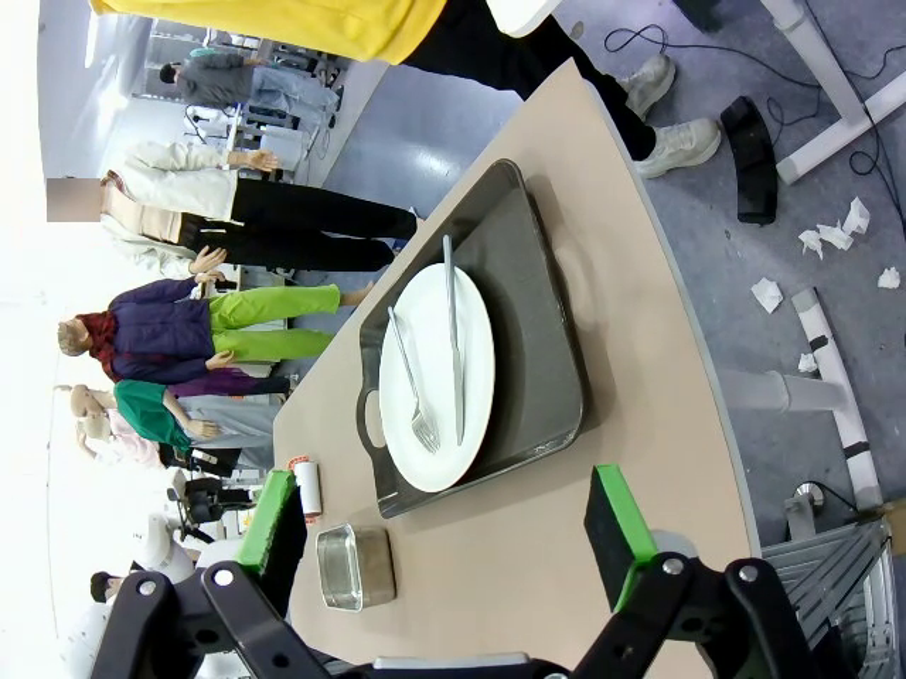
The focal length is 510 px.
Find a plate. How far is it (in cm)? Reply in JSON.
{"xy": [429, 473], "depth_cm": 57.2}
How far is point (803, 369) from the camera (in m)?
1.006
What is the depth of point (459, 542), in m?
0.542
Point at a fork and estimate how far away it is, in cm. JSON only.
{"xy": [422, 427], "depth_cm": 59.8}
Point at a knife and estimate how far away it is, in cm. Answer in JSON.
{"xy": [448, 241], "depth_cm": 53.9}
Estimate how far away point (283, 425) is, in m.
1.233
